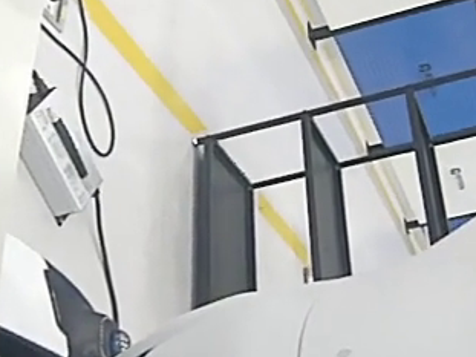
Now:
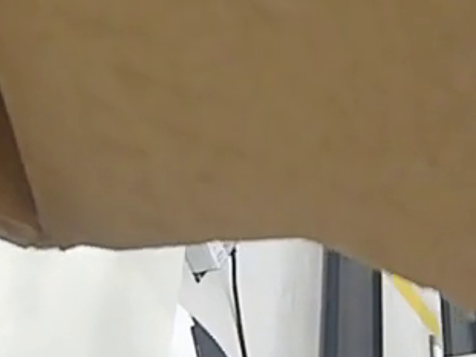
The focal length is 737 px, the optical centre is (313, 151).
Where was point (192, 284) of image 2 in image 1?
[53, 227]
